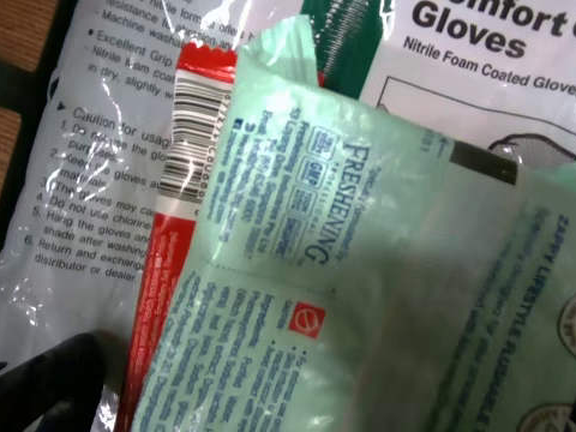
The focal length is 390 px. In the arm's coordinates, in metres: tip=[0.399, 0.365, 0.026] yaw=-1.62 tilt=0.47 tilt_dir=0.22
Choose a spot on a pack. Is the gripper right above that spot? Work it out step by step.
Pack: pixel (399, 282)
Going straight down, the gripper lands at: (301, 354)
Offset right in the picture ~ 0.020 m
Offset up in the picture ~ 0.024 m
Picture right, in the arm's axes = (cos(yaw), sin(yaw)) = (cos(-1.62), sin(-1.62)) = (-0.049, -0.999)
Picture up, in the arm's axes = (-sin(yaw), cos(yaw)) = (0.999, -0.049)
Move = offset right * picture right + offset up * picture up = 0.020 * (-0.049, -0.999) + 0.024 * (0.999, -0.049) = (0.023, -0.021) m
Target = tip + move = (0.399, 0.365) + (0.023, -0.021) = (0.422, 0.344) m
Length of the move = sqrt(0.023**2 + (-0.021)**2) = 0.031 m
Lined up (within 0.02 m)? 0.031 >= 0.02, so no
